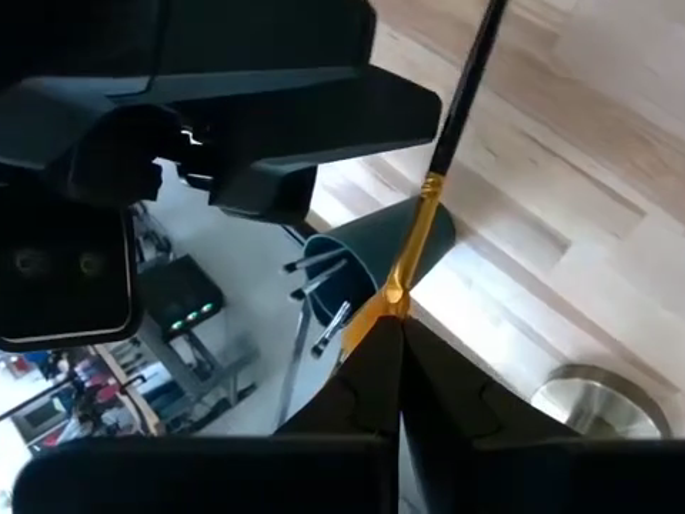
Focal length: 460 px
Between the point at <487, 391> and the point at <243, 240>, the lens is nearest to the point at <487, 391>.
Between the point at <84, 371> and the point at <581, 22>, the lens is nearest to the point at <581, 22>.
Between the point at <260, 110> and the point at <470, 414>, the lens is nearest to the point at <470, 414>.
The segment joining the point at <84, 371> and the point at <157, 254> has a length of 36.4 inches.
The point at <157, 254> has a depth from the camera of 135.7 inches.
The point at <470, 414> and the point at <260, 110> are 4.2 inches apart.
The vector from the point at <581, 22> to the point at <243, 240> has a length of 107.1 inches.
